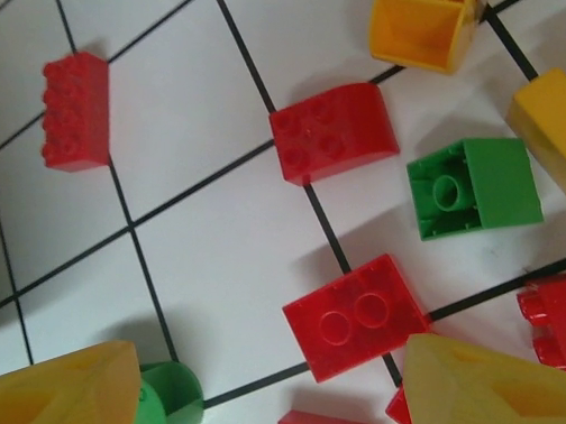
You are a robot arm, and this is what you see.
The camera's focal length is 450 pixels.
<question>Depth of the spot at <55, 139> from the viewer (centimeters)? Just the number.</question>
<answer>24.3</answer>
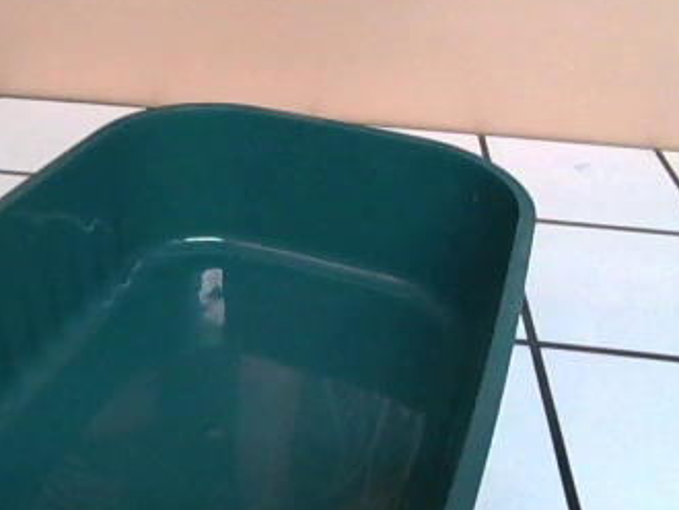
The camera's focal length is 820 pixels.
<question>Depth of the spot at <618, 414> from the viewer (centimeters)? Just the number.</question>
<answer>29.9</answer>
